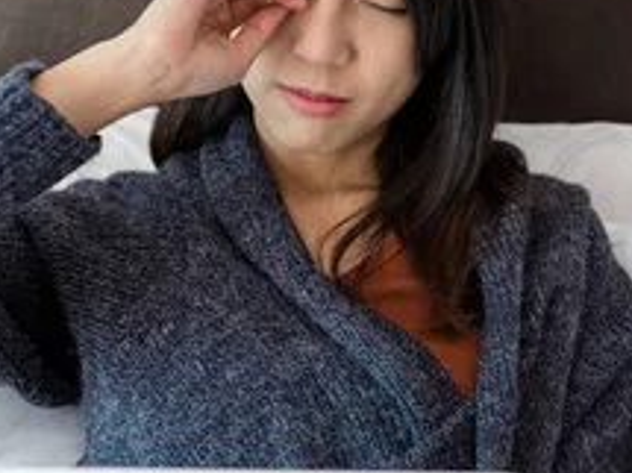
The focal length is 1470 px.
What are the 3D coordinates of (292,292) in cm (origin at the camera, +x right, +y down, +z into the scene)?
(-2, 4, 120)

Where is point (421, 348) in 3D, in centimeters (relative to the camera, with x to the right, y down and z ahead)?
(9, 9, 119)

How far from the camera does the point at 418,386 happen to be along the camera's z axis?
116cm

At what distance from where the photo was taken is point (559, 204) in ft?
4.28

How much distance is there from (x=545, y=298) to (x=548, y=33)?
0.42m

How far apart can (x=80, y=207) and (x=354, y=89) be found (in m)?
0.24

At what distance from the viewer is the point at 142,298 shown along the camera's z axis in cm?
119

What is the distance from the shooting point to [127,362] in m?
1.18

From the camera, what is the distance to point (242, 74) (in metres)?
1.21

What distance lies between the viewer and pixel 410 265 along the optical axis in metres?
1.29

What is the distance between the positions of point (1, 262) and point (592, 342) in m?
0.48

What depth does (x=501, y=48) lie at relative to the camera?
4.16 ft

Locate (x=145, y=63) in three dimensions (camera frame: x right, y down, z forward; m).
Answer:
(-0.13, -0.13, 1.16)

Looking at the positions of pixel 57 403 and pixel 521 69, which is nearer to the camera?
pixel 57 403

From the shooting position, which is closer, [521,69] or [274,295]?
[274,295]

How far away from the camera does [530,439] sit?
1169mm

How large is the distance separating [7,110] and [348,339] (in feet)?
1.01

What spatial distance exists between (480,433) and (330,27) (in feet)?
1.12

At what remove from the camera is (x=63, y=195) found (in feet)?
4.07

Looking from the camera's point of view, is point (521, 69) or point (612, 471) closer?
point (612, 471)

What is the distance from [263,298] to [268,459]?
0.14 metres
